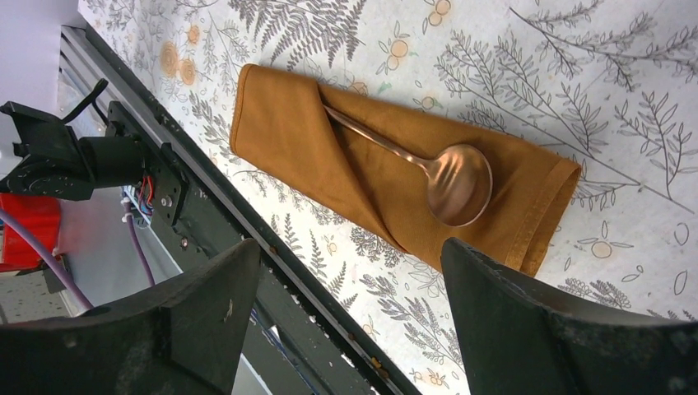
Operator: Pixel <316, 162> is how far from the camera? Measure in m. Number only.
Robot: 0.270
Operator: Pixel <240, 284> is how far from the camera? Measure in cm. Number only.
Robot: 12.3
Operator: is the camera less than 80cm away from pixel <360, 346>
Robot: yes
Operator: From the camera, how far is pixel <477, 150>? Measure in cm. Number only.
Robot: 20.2
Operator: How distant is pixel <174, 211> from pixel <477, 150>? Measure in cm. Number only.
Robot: 36.8
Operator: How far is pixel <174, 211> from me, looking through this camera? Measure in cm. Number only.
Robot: 42.8
